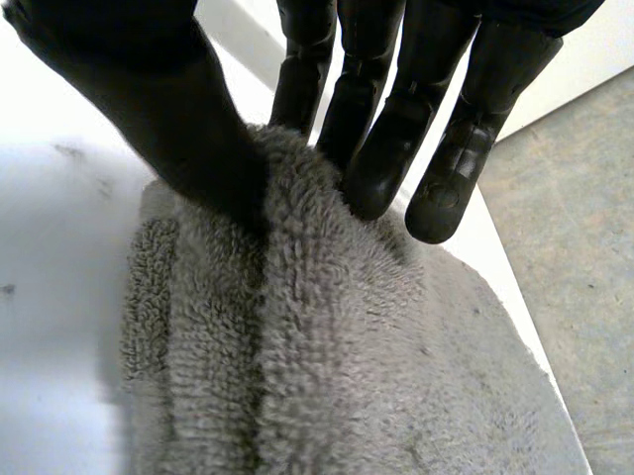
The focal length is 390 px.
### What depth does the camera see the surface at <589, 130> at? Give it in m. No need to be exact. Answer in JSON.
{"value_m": 0.71}

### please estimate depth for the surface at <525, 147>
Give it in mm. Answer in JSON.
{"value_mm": 791}

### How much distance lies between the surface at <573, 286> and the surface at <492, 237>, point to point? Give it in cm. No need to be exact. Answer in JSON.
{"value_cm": 15}

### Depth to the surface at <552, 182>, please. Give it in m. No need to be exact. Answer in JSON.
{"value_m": 0.72}

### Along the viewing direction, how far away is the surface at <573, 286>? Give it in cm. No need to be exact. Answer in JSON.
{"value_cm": 62}

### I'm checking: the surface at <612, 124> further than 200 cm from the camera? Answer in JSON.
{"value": false}

